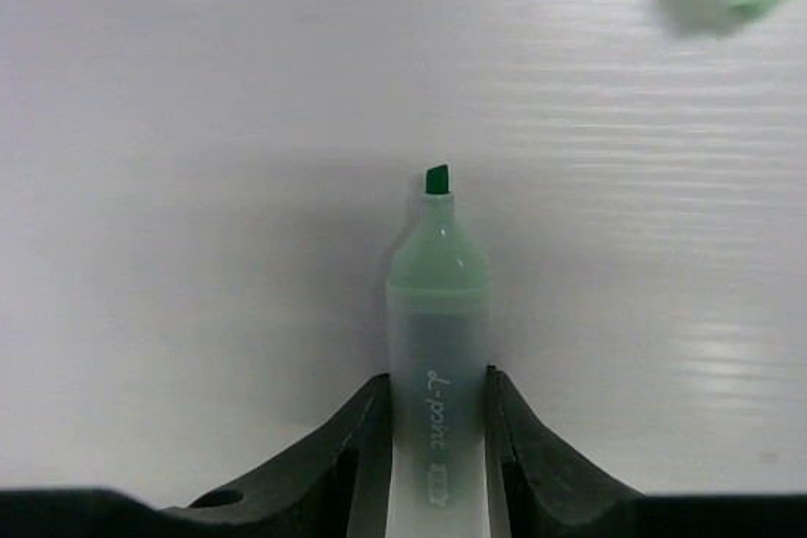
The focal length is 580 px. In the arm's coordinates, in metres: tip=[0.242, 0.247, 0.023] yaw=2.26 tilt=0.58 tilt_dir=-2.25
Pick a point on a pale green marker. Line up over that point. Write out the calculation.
Pale green marker: pixel (438, 287)
Spot straight below the gripper: (439, 388)
Gap right in the image ≈ 0.002 m
Gap up in the image ≈ 0.029 m
Image right, in the arm's axes = (cos(yaw), sin(yaw)) = (cos(2.26), sin(2.26)) = (-0.636, 0.772)
Image up, in the arm's axes = (-sin(yaw), cos(yaw)) = (-0.772, -0.636)
Move = gap right * image right + gap up * image up = 0.002 * (-0.636, 0.772) + 0.029 * (-0.772, -0.636) = (-0.024, -0.017) m
Target = tip + move = (0.242, 0.247) + (-0.024, -0.017) = (0.218, 0.230) m
Distance to move = sqrt((-0.024)^2 + (-0.017)^2) = 0.029 m
Lined up before moving (within 0.02 m)? 0.029 >= 0.02, so no
